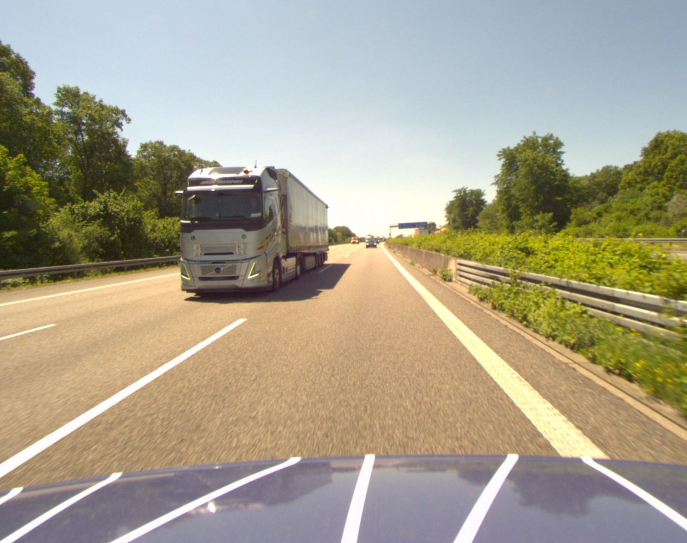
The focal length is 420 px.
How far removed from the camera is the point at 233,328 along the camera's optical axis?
8.40m

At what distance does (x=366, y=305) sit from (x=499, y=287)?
3.26 metres

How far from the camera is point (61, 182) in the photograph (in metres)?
73.1

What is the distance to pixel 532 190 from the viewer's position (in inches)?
2469

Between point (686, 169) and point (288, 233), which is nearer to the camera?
point (288, 233)

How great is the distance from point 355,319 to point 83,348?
4761 millimetres

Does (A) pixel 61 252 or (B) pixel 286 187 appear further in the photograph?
(A) pixel 61 252

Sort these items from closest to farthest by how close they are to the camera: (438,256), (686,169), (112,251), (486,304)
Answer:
1. (486,304)
2. (438,256)
3. (112,251)
4. (686,169)

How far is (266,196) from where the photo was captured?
39.4ft

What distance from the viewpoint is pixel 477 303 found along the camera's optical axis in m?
10.2

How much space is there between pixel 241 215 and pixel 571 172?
78955 millimetres

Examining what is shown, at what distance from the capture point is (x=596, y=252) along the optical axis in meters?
9.46

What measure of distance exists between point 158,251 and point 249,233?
2610 centimetres

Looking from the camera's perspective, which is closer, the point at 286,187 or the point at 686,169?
the point at 286,187

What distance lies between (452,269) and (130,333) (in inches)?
397

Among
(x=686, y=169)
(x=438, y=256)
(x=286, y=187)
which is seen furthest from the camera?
(x=686, y=169)

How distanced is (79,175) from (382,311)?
6957 centimetres

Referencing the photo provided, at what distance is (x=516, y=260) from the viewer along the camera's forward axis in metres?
9.60

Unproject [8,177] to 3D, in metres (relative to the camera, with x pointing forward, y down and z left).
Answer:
(21.90, -4.73, 16.55)

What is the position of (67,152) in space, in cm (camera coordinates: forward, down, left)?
(6054, -1672, 3807)

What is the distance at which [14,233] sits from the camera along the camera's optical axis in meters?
21.0

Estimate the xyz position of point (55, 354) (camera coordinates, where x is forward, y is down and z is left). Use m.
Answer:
(7.02, 1.28, 4.47)

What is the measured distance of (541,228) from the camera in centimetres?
6073
